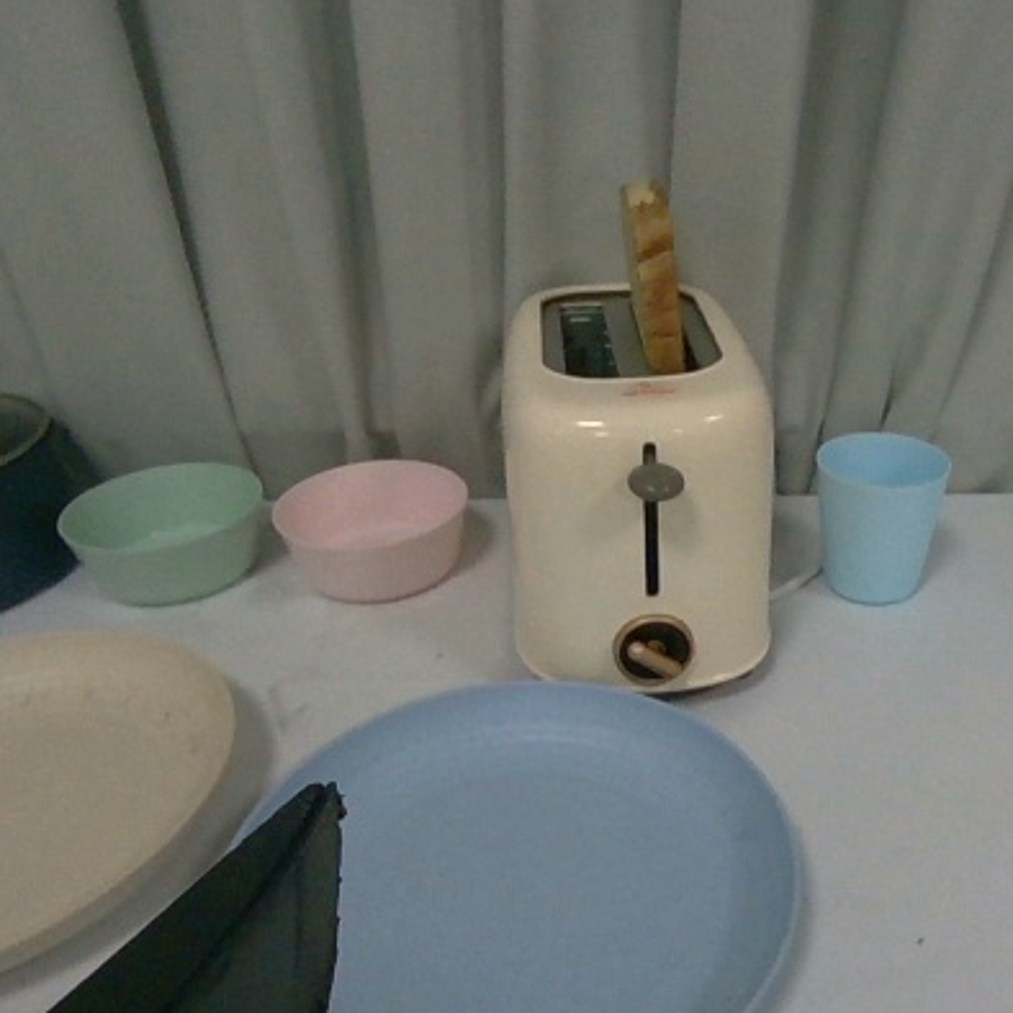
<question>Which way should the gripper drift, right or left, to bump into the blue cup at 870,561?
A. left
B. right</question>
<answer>B.</answer>
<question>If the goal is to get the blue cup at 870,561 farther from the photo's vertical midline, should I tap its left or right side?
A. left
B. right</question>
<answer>A.</answer>
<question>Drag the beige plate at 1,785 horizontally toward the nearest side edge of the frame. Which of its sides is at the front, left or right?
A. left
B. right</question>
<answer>A.</answer>
